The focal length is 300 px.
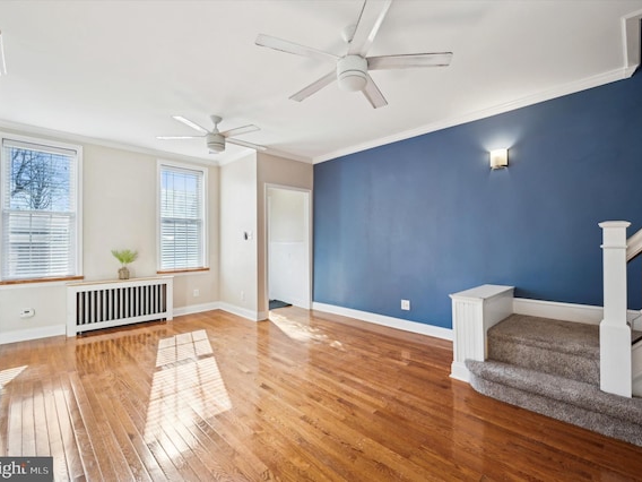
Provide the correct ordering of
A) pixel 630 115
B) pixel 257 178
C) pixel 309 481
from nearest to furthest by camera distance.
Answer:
pixel 309 481, pixel 630 115, pixel 257 178

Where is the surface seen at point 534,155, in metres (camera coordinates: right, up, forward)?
(2.23, 0.89, 3.03)

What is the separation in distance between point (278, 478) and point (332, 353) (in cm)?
178

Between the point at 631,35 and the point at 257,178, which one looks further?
the point at 257,178

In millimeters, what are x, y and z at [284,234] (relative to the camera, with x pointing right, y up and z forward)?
(-736, 126, 6246)

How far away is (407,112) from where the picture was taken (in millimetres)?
3459

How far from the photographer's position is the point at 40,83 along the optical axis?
2947mm

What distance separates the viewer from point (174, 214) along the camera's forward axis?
525cm

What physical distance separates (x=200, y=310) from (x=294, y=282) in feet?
5.66

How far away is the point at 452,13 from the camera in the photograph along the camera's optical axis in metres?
1.93

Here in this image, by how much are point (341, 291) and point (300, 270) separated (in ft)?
3.52

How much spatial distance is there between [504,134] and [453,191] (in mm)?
808

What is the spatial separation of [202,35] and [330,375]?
9.71 ft

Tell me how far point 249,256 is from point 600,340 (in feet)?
14.1

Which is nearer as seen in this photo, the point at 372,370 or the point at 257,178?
the point at 372,370

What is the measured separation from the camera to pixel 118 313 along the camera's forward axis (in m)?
4.49

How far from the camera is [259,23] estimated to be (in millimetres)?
2085

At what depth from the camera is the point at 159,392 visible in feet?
8.53

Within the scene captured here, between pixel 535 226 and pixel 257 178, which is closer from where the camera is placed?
pixel 535 226

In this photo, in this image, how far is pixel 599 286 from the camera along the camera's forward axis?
262 centimetres

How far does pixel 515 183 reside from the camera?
124 inches

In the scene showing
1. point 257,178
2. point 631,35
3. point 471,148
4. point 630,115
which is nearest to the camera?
point 631,35

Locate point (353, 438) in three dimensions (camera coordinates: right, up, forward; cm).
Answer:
(21, -126, 192)
